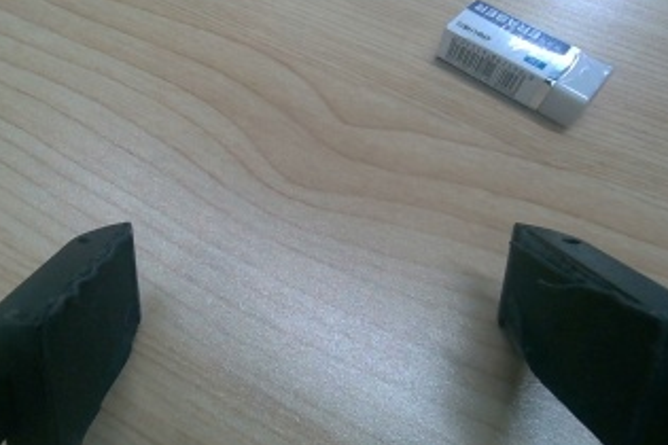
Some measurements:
Longest side of the small eraser seen at 518,58 — how long? Tell me briefly.

The longest visible dimension of the small eraser seen at 518,58 is 43 mm.

Looking at the small eraser seen at 518,58, how wide is it? Tell me briefly.

Edge to edge, the small eraser seen at 518,58 spans 19 mm.

camera to the small eraser seen at 518,58 distance pls
Tell me briefly.

The range from the camera to the small eraser seen at 518,58 is 125 mm.

